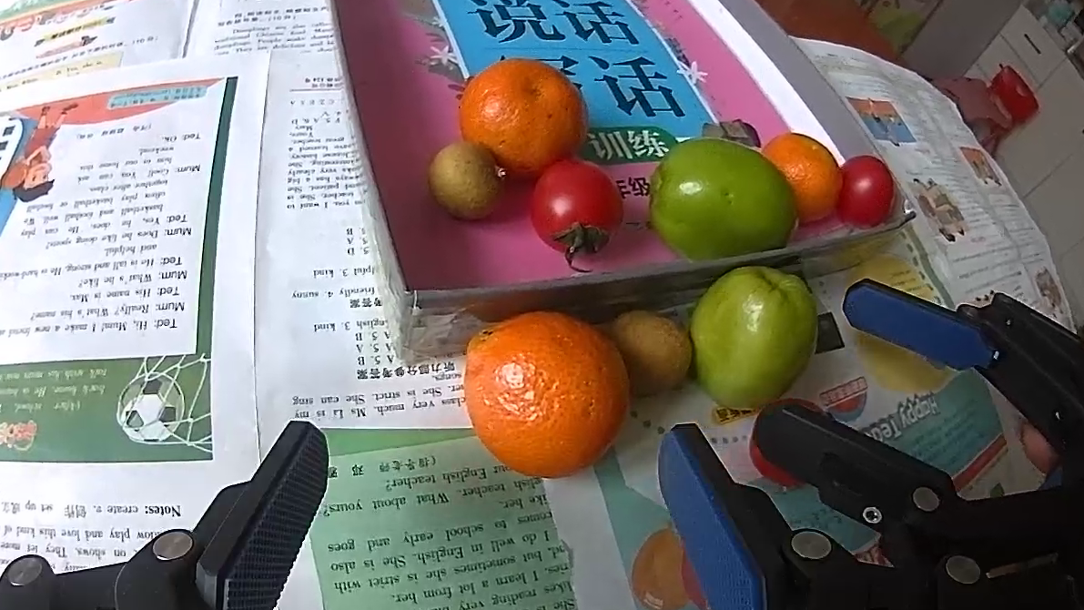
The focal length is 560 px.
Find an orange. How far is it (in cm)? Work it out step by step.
Location: (547, 390)
Edges: (464, 395), (629, 395)
Size in the image = 629 - 464 = 165 px
True size ≈ 4.0 cm
Distance from the camera = focal length · true size / size in the image = 560 · 4.0 / 165 = 13.6 cm
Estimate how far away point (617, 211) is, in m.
0.168
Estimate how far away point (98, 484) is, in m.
0.120
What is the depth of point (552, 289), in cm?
13.9
